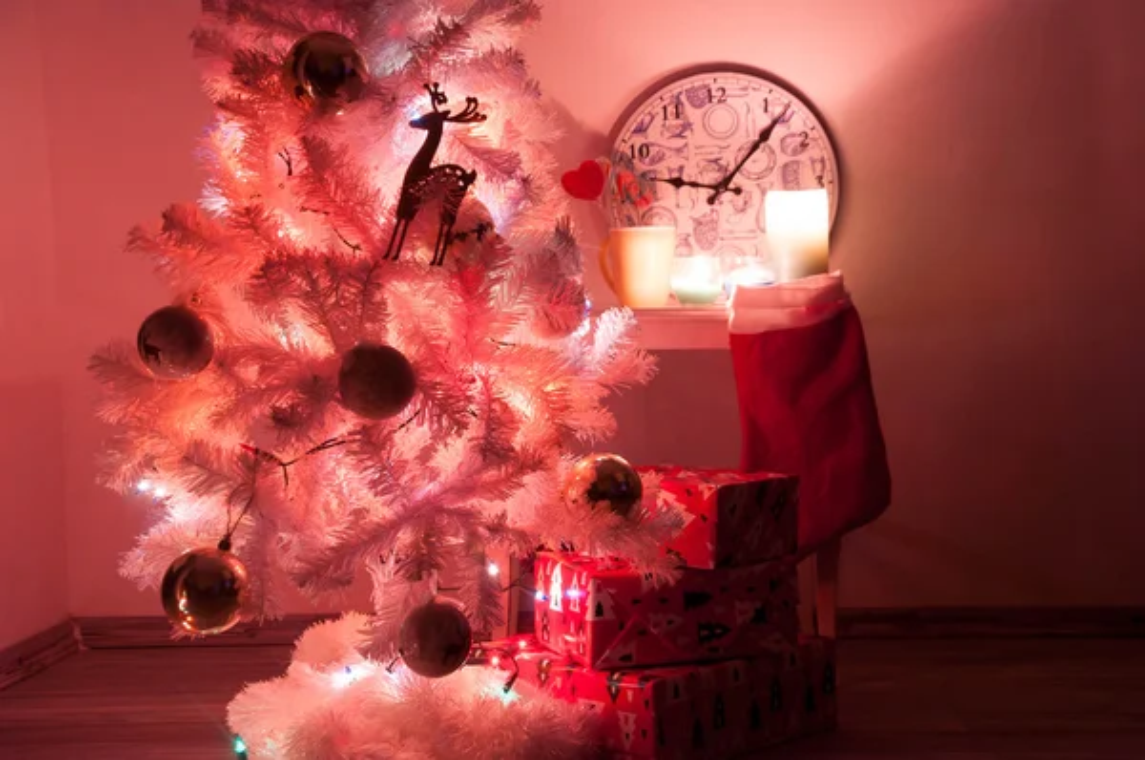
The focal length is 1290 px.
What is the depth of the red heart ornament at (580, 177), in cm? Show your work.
Endpoints: (560, 180), (605, 180)
Physical size ≈ 9.4 cm
Apparent size = 605 - 560 = 45 px
Depth = focal length · physical size / apparent size = 1290 · 9.4 / 45 = 269.5 cm
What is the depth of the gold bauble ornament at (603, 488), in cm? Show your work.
Endpoints: (564, 486), (642, 486)
Physical size ≈ 11.1 cm
Apparent size = 642 - 564 = 78 px
Depth = focal length · physical size / apparent size = 1290 · 11.1 / 78 = 183.6 cm
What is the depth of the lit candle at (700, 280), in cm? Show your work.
Endpoints: (670, 282), (723, 282)
Physical size ≈ 10.9 cm
Apparent size = 723 - 670 = 53 px
Depth = focal length · physical size / apparent size = 1290 · 10.9 / 53 = 265.3 cm
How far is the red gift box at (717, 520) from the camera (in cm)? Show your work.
Endpoints: (660, 486), (797, 489)
Physical size ≈ 21.6 cm
Apparent size = √((797 - 660)² + (489 - 486)²) = 137 px
Depth = focal length · physical size / apparent size = 1290 · 21.6 / 137 = 203.4 cm
